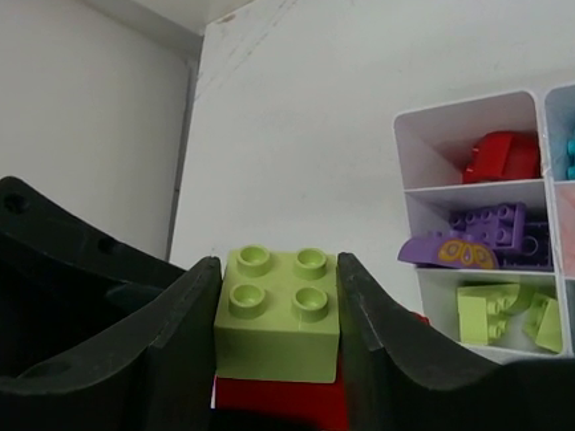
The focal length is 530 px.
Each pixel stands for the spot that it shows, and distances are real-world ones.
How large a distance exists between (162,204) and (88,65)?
0.238 m

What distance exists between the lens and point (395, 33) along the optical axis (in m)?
0.534

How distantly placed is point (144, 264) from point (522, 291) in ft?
0.886

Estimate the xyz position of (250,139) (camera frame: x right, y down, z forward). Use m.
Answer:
(-0.047, -0.096, 0.666)

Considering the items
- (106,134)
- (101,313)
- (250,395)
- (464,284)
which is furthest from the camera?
(106,134)

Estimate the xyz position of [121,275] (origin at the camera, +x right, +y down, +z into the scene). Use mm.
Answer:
(-55, 20, 174)

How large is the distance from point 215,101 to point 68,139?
21.4 centimetres

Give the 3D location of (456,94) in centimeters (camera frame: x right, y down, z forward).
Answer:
(15.3, -11.0, 46.9)

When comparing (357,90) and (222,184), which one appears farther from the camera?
(222,184)

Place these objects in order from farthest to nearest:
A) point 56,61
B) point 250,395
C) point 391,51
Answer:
1. point 56,61
2. point 391,51
3. point 250,395

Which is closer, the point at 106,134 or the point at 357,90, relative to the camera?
the point at 357,90

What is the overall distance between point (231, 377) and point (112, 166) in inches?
27.74

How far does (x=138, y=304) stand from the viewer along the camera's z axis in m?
0.179

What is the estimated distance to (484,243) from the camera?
352 mm

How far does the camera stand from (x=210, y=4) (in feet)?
2.454

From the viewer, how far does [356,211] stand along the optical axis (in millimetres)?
522

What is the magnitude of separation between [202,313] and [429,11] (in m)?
0.481

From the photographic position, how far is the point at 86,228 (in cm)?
18.0

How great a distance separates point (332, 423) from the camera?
0.147m

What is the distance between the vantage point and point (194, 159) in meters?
0.745

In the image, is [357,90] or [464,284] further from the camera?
[357,90]

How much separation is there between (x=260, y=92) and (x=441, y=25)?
0.254 metres

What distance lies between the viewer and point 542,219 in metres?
0.357
